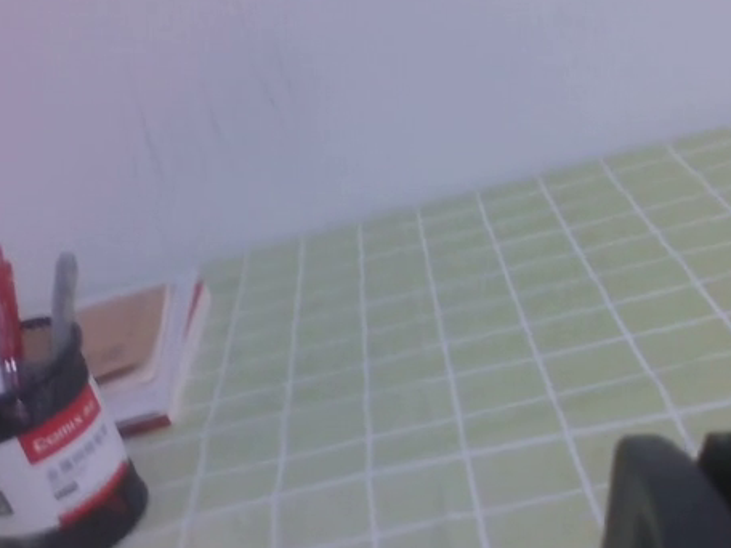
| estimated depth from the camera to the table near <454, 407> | 49 cm |
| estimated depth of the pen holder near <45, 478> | 44 cm |
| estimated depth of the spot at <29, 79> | 72 cm |
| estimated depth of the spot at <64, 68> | 72 cm |
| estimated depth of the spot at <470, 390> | 50 cm |
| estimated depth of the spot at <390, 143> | 74 cm |
